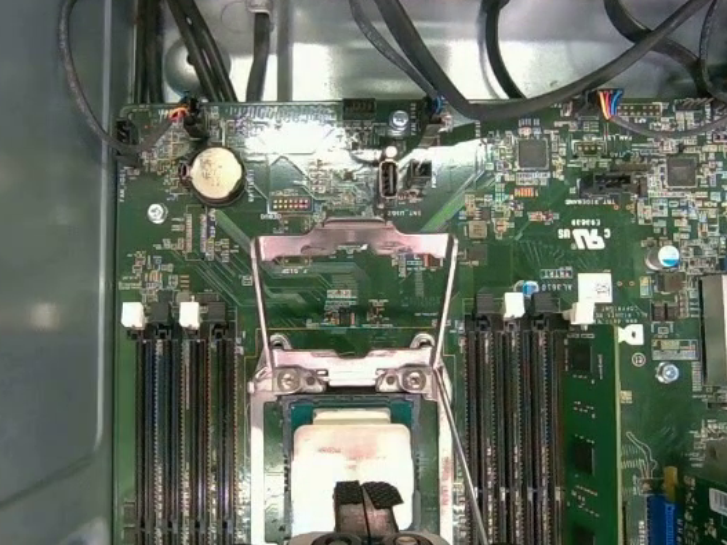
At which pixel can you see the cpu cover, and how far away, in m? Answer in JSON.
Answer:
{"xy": [353, 246], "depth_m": 0.210}

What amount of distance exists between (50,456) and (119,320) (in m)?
0.058

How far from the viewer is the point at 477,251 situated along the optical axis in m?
0.215

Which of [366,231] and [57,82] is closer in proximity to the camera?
[57,82]

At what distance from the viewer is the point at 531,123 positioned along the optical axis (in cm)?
22.1

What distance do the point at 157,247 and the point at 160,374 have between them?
0.160ft

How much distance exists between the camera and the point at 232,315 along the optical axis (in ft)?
0.676

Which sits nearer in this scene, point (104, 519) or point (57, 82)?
point (57, 82)

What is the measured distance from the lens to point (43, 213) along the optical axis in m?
0.160

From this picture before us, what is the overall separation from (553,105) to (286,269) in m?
0.124

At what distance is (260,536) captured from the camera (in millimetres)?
197

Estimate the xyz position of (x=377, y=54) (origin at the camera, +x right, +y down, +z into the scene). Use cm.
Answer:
(0.6, -9.2, 23.5)

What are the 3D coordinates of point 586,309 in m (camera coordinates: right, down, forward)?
(0.077, 0.013, 0.193)

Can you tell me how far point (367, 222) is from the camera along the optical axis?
0.665 feet

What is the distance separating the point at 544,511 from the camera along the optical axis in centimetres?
20.3

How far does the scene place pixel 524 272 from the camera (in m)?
0.215

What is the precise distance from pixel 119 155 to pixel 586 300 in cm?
18.7

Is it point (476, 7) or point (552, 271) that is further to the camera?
point (476, 7)
